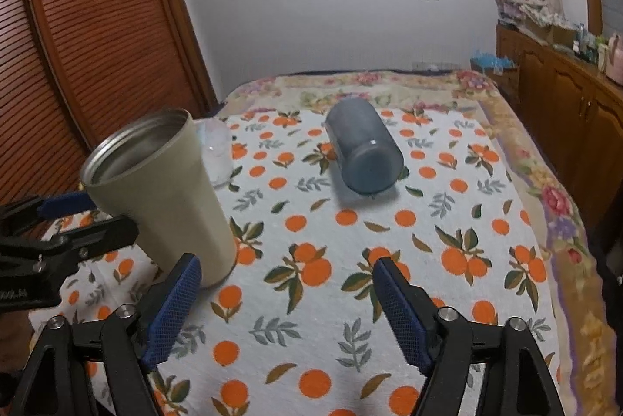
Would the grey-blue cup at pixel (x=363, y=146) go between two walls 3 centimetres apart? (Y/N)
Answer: N.
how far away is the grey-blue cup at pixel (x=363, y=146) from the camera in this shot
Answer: 23.3 centimetres.
